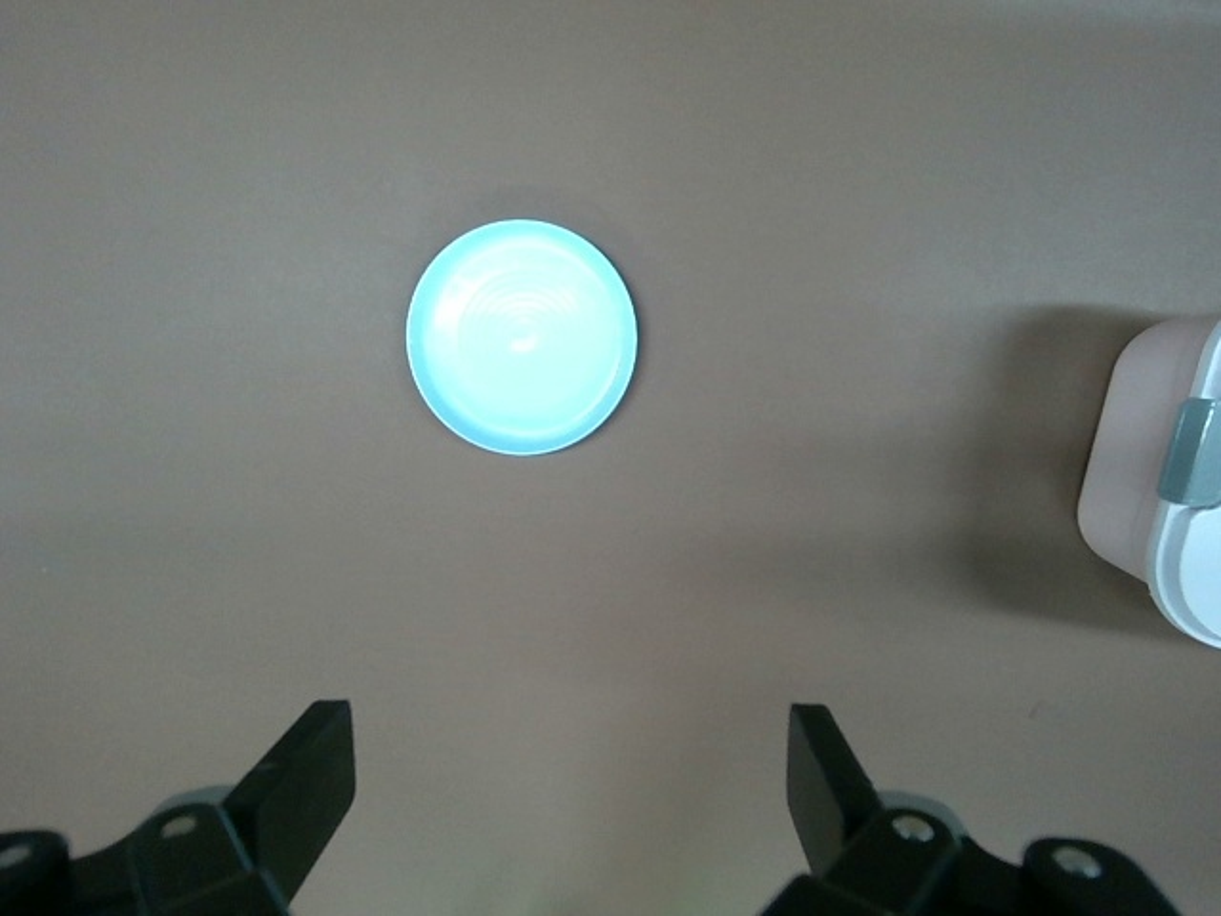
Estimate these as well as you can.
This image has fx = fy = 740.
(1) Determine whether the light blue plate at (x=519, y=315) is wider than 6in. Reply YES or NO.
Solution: YES.
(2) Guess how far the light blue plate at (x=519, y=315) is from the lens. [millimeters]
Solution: 592mm.
